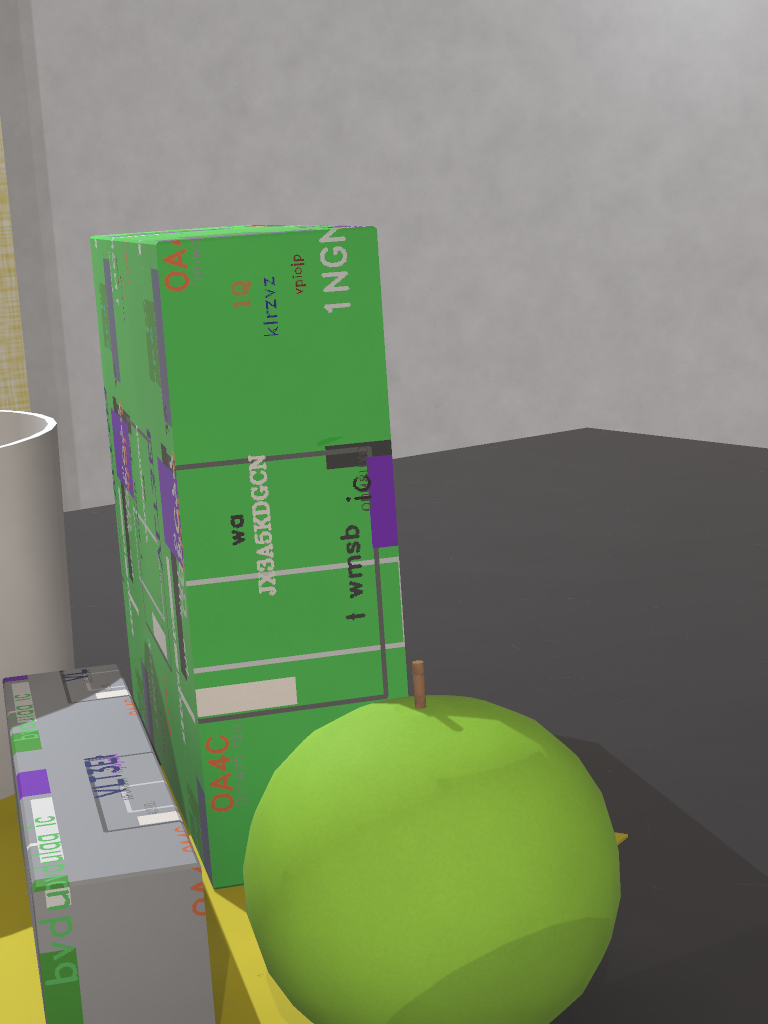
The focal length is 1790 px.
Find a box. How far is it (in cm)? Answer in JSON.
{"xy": [104, 857], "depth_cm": 40.7}
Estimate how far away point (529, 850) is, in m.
0.363
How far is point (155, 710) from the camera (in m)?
0.612
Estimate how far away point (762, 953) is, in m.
0.437
